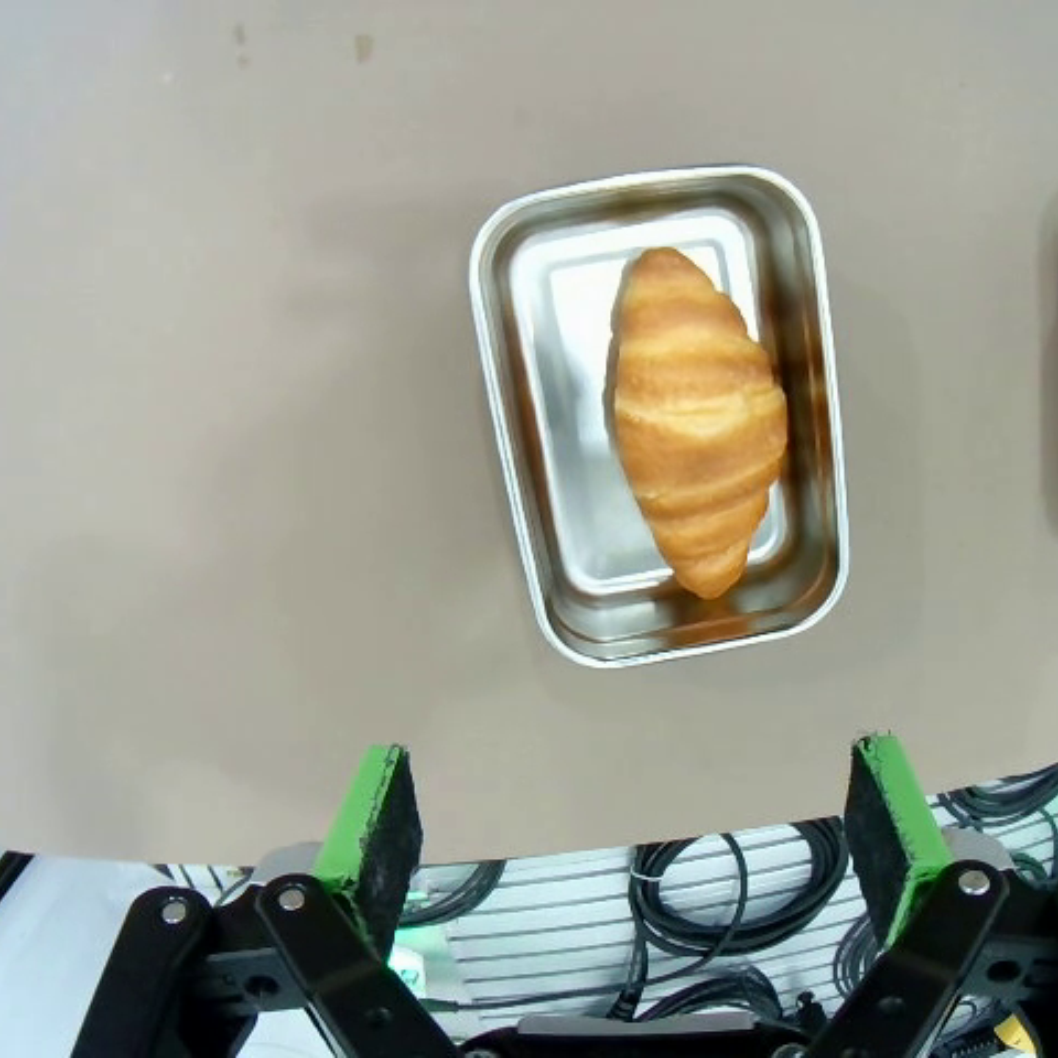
Estimate the true distance between the container located at (549,258) and the bread located at (697,402). (in metres) A rough figure will do.
The distance of the container located at (549,258) from the bread located at (697,402) is about 0.09 meters.
Would a 0.03 meters slot accommodate the bread located at (697,402) widthwise?
nope
What's the physical length of the bread located at (697,402)? (in metres) A rough figure will do.
Physically, the bread located at (697,402) is about 0.14 meters in length.
